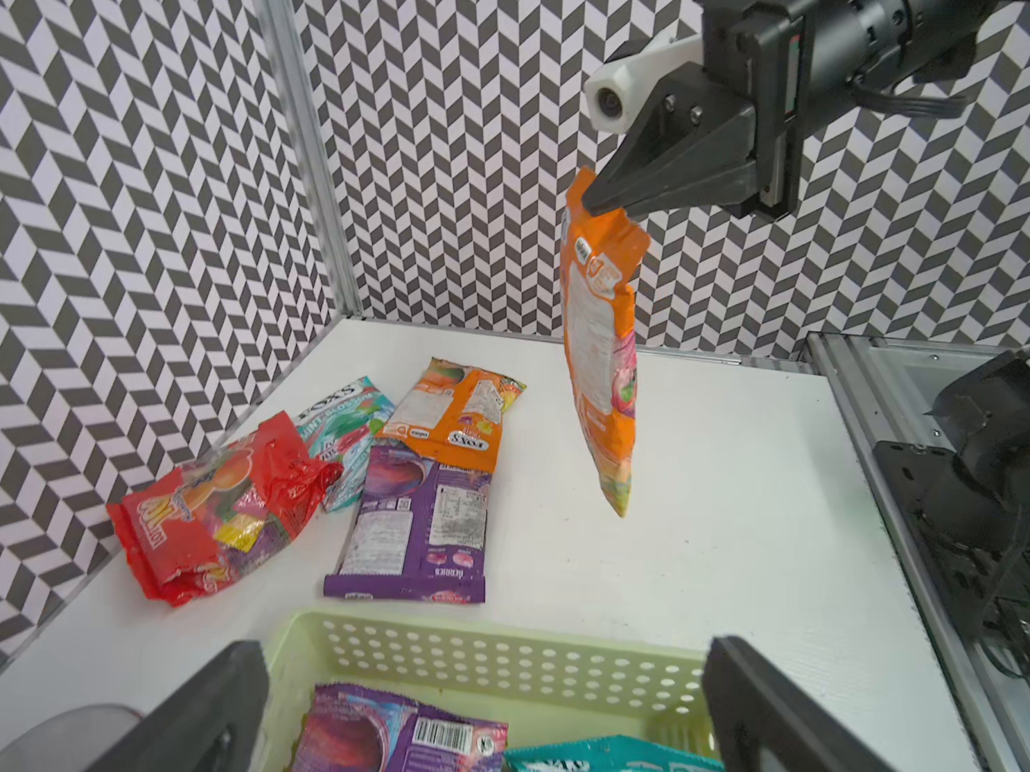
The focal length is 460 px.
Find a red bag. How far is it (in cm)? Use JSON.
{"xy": [226, 510], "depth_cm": 40.2}
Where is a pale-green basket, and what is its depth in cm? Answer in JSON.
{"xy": [563, 687], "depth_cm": 30.2}
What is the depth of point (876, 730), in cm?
30.8
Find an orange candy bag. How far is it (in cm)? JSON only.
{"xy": [605, 244], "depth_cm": 25.0}
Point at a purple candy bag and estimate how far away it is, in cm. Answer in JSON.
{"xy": [420, 524], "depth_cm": 43.2}
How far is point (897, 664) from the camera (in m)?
0.335
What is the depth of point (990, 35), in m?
0.429
